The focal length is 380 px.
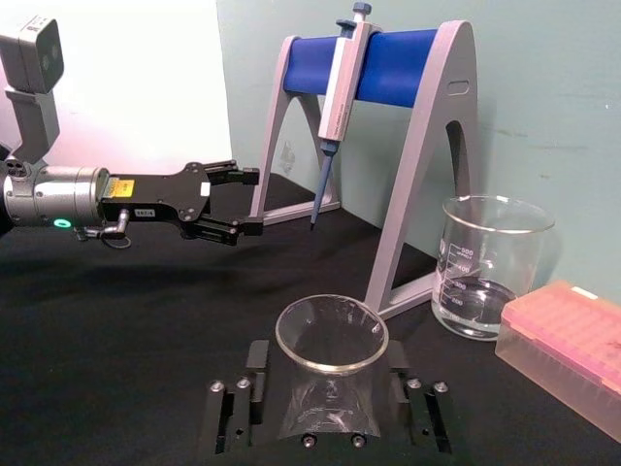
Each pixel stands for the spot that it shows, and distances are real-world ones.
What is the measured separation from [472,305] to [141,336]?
1.034ft

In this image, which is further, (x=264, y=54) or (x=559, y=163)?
(x=264, y=54)

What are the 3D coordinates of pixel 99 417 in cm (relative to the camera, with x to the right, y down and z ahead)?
(-15.7, 13.9, 28.5)

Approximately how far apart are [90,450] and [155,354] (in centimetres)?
9.4

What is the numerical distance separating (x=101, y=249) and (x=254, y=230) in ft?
0.974

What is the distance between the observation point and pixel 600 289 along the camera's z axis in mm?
345

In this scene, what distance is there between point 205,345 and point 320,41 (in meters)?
0.374

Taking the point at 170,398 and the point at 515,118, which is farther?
the point at 515,118

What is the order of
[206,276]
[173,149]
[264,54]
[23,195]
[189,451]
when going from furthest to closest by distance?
[173,149]
[264,54]
[206,276]
[23,195]
[189,451]

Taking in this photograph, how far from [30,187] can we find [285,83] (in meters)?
0.336

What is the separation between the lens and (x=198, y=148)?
3.464ft

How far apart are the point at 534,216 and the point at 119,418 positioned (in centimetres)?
38.5

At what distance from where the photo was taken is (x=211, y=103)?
3.360 ft

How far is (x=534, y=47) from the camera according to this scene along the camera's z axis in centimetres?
34.6

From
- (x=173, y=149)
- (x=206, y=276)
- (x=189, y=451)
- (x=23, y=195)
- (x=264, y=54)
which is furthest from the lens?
(x=173, y=149)

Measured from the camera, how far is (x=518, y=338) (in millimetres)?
319

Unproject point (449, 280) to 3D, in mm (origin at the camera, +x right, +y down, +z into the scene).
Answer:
(133, 44, 358)

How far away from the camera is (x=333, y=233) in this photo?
0.579 metres

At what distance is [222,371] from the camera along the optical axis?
1.073ft

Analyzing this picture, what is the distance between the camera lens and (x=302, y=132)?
0.748 meters

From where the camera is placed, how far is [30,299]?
426mm

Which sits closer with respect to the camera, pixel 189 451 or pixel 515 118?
pixel 189 451

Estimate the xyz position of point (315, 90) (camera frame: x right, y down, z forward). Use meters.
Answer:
(0.010, -0.178, 0.475)
